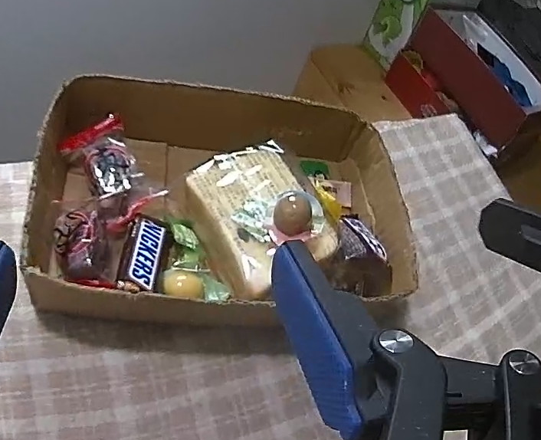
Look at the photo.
What's the range from the camera to pixel (174, 93)?
(A) 60 centimeters (B) 20 centimeters (C) 34 centimeters

C

How much is the distance from the cardboard box at pixel (208, 103) to the large cracker pack at pixel (242, 210)?
(A) 17 centimeters (B) 5 centimeters (C) 9 centimeters (D) 30 centimeters

C

I'd like to know the distance between pixel (496, 314) and pixel (174, 93).
(A) 35 centimeters (B) 76 centimeters

A

Which is nearest the camera out of pixel (302, 389) and pixel (186, 129)?
(A) pixel (302, 389) (B) pixel (186, 129)

A

Give the depth of the cardboard box at pixel (208, 103) relative to the camera.
(A) 36 centimeters (B) 63 centimeters

A

i need the depth for the large cracker pack at pixel (242, 210)
(A) 17 centimeters (B) 33 centimeters (C) 125 centimeters (D) 64 centimeters

B

